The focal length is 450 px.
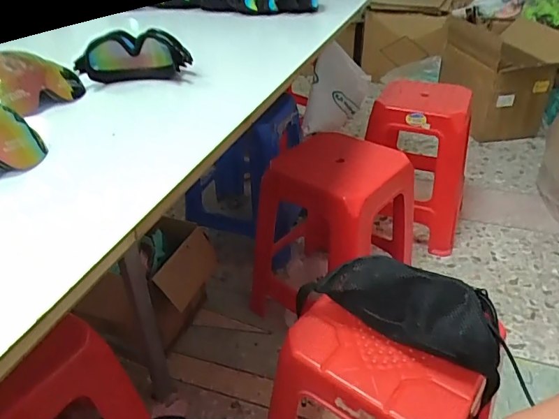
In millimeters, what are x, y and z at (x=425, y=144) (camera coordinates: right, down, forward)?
(678, -302, 2103)

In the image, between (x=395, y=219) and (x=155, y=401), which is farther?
(x=395, y=219)

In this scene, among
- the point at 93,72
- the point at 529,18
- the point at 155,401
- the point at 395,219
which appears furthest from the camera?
the point at 529,18

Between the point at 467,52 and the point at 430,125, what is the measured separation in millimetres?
1284

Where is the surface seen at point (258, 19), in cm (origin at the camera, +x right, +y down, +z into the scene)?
(-4.5, -41.8, 99.8)

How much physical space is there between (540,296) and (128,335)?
113.9cm

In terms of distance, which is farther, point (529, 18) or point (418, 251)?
point (529, 18)

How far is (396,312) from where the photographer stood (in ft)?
2.105

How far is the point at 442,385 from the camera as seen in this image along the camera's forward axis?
621 mm

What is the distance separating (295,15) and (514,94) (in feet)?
4.571

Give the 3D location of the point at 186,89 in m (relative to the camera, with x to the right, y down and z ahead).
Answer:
(-0.135, -0.176, 0.664)

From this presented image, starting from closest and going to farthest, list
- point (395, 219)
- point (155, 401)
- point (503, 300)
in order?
point (155, 401), point (395, 219), point (503, 300)

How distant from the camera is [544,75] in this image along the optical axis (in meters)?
2.017

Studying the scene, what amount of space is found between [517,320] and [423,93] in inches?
27.92

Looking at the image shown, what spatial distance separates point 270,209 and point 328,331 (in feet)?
1.559

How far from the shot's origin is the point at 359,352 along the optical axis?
66.3 centimetres

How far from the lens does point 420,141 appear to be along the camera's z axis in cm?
206.9

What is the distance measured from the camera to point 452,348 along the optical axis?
60.3 centimetres

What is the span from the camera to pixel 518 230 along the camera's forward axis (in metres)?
1.562

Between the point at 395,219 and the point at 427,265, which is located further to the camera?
the point at 427,265

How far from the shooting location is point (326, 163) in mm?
1025

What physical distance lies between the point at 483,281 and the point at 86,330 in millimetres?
1148

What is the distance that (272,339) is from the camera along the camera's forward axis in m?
1.207
